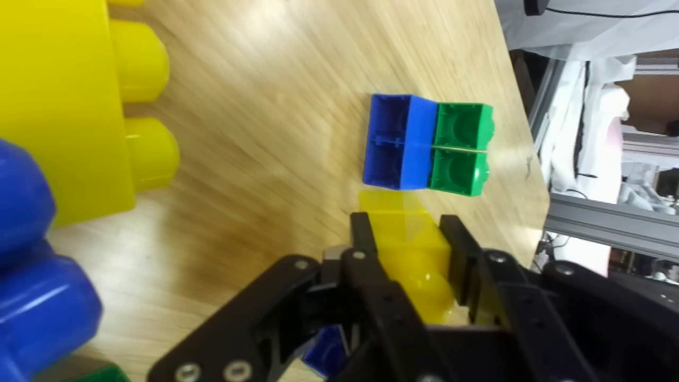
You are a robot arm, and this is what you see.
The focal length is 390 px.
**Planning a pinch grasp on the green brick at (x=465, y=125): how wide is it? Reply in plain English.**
I'd estimate 4.0 cm.

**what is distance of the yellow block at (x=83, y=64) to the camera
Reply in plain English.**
10.8 cm, roughly.

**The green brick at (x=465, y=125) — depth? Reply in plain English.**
Approximately 26.8 cm.

